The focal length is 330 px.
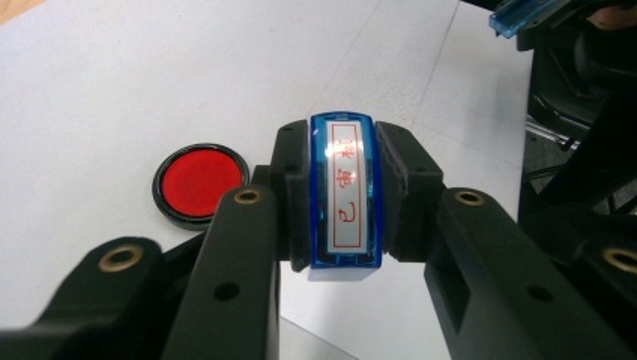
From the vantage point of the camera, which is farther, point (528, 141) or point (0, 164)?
point (528, 141)

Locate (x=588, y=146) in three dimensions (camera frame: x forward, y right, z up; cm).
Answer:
(37.0, 30.8, 3.9)

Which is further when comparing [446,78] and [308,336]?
[446,78]

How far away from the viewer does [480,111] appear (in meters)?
0.332

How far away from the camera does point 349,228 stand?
93mm

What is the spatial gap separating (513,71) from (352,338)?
34.8 centimetres

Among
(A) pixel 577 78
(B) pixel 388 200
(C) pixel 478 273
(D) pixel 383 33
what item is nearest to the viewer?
(C) pixel 478 273

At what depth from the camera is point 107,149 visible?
0.253 m

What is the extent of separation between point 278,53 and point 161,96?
4.86 inches

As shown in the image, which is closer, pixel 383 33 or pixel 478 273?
pixel 478 273

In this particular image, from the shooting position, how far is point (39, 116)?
260 mm

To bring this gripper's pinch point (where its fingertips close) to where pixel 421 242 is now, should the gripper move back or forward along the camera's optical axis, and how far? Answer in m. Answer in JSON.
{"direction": "back", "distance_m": 0.017}

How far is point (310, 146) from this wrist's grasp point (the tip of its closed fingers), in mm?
12

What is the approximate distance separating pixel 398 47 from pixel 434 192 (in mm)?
329

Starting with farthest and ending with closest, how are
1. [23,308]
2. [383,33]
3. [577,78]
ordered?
[577,78]
[383,33]
[23,308]

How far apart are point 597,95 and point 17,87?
103.4 cm

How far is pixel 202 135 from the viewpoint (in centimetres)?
27.1

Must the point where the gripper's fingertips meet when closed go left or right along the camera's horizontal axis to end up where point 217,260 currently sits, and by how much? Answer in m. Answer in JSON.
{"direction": "left", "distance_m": 0.023}

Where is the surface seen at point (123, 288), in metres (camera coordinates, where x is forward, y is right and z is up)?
(0.054, -0.033, -0.018)

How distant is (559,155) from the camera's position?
1210mm

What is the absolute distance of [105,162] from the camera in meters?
0.247

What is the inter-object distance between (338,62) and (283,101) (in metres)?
0.083

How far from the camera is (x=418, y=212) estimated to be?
0.086 metres

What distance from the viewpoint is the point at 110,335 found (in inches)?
1.86

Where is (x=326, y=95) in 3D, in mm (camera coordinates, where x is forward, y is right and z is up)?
(315, 8, 82)

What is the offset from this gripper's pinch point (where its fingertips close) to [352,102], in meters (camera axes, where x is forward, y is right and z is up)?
(0.206, 0.028, 0.070)

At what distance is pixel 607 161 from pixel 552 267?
0.418 metres
